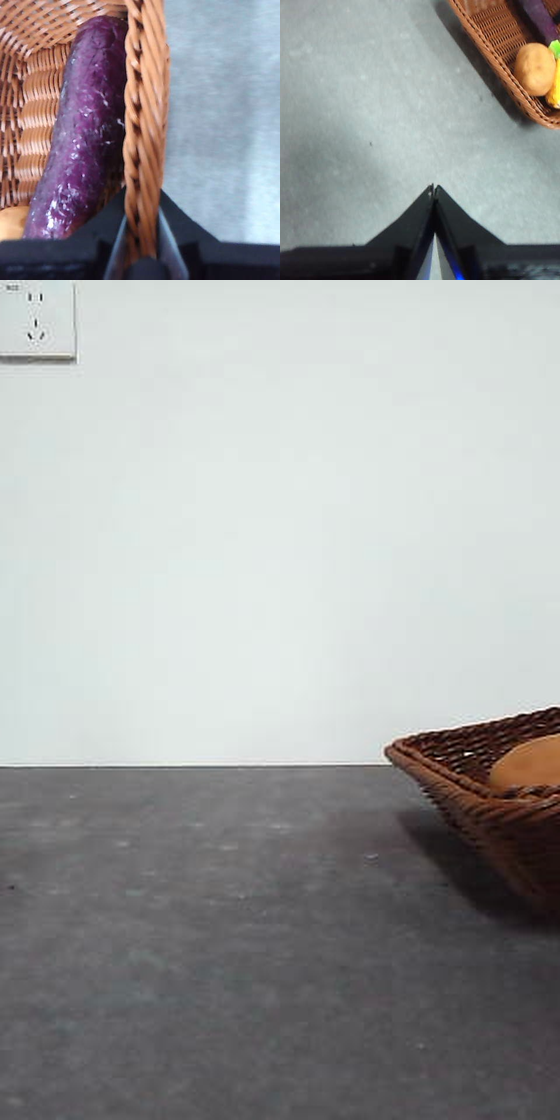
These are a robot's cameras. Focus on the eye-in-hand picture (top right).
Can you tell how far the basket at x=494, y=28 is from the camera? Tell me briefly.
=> Somewhere near 440 mm.
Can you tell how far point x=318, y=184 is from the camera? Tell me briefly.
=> Somewhere near 314 mm.
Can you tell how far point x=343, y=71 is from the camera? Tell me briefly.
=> Somewhere near 389 mm.
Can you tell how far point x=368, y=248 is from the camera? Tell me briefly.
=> Somewhere near 57 mm.
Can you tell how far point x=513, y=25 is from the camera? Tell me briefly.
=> Somewhere near 453 mm.
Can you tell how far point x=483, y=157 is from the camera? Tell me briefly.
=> Somewhere near 375 mm.
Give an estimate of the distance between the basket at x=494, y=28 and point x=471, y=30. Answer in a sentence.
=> The distance is about 89 mm.
